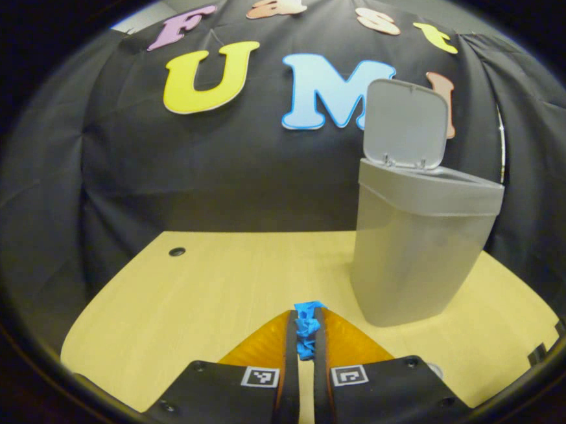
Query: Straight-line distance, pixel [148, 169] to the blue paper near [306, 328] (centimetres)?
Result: 77.9 centimetres
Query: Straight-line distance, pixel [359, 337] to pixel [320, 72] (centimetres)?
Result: 74.5 centimetres
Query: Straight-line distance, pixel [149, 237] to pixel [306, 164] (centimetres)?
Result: 71.7 centimetres
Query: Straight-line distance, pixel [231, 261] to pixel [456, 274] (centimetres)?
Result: 53.0 centimetres
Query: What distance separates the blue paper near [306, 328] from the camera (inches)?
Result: 3.9 inches
